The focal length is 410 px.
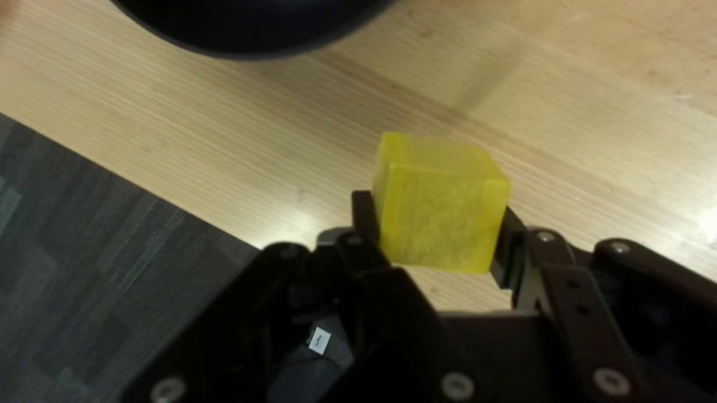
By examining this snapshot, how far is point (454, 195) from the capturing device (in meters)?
0.134

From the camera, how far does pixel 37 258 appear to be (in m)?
1.524

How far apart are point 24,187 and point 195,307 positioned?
2.427 feet

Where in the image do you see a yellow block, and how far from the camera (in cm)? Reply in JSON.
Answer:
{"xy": [442, 215], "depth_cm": 13.6}

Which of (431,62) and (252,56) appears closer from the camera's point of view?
(252,56)

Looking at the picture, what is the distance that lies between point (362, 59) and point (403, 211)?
0.107 meters

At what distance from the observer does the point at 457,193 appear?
0.441ft

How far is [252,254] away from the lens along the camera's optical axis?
128.1 centimetres

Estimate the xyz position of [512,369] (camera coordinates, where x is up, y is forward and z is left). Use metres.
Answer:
(-0.032, 0.079, -0.029)

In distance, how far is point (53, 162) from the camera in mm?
1378

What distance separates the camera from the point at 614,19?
179 millimetres

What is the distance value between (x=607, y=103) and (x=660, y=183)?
0.149 ft

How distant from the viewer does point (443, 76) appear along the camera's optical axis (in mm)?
202

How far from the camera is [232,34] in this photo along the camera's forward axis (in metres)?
0.189

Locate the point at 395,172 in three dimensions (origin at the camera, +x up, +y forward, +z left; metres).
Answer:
(0.010, 0.132, -0.011)

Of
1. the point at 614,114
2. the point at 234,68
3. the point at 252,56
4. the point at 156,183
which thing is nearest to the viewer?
the point at 252,56

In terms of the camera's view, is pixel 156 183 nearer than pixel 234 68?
No

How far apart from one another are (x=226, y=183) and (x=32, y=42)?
149 mm
